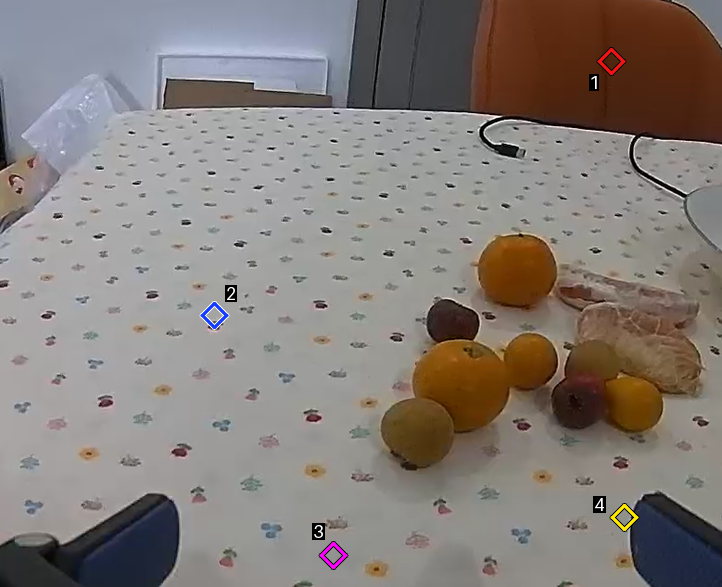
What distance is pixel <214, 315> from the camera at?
I'd estimate 34.4 centimetres.
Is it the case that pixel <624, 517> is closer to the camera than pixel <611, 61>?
yes
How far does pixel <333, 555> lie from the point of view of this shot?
22.3 centimetres or so.
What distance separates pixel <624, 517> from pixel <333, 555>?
That's roughly 11.3 centimetres.
